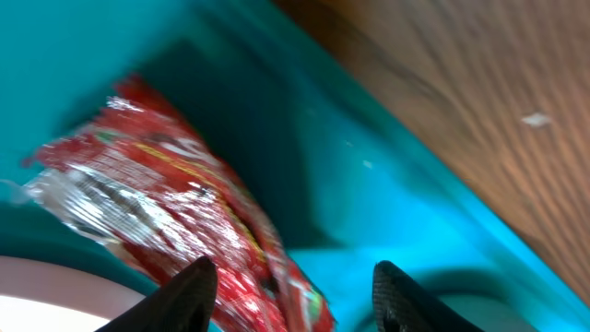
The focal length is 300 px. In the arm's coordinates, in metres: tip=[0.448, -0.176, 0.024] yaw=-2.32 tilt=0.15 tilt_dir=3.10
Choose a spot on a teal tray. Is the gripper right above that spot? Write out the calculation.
Teal tray: at (365, 202)
Where the gripper would land: (286, 215)
Offset right in the picture ≈ 0.031 m
Offset up in the picture ≈ 0.005 m
Picture right, in the arm's axes = (cos(yaw), sin(yaw)) = (cos(-2.32), sin(-2.32)) = (-0.681, -0.732)
Picture up, in the arm's axes = (-sin(yaw), cos(yaw)) = (0.732, -0.681)
Move = offset right × picture right + offset up × picture up = 0.031 × (-0.681, -0.732) + 0.005 × (0.732, -0.681) = (-0.017, -0.026) m
Target = tip + move = (0.448, -0.176) + (-0.017, -0.026) = (0.431, -0.202) m
Distance to move = √((-0.017)² + (-0.026)²) = 0.031 m
Lined up (within 0.02 m)? 0.031 ≥ 0.02, so no
